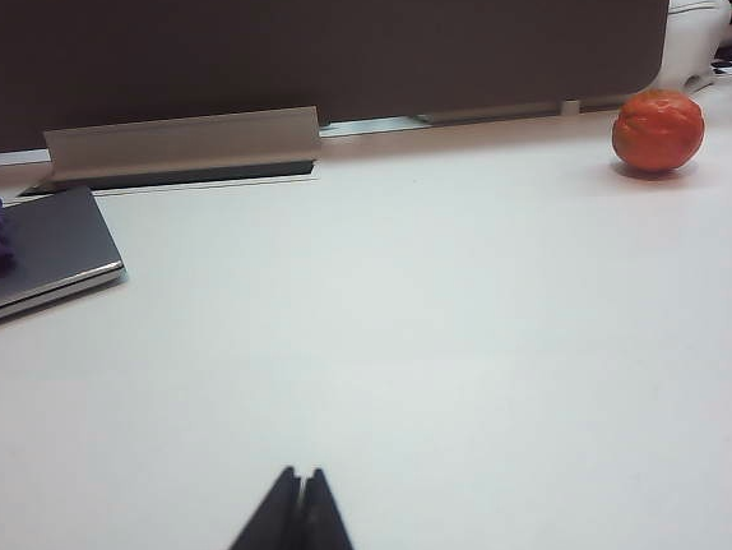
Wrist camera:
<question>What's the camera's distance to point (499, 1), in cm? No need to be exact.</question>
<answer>About 66 cm from the camera.</answer>
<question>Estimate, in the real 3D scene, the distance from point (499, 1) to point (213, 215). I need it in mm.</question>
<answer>About 404 mm, straight-line.</answer>
